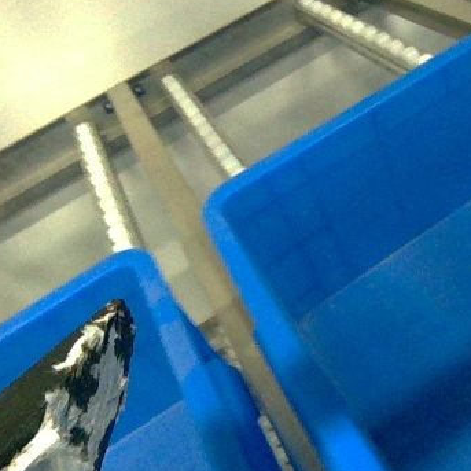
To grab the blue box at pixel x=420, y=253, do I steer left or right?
Right.

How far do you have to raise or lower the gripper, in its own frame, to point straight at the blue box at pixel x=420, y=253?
Down 9.0 inches.

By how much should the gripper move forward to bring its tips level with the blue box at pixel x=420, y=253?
12.6 inches.

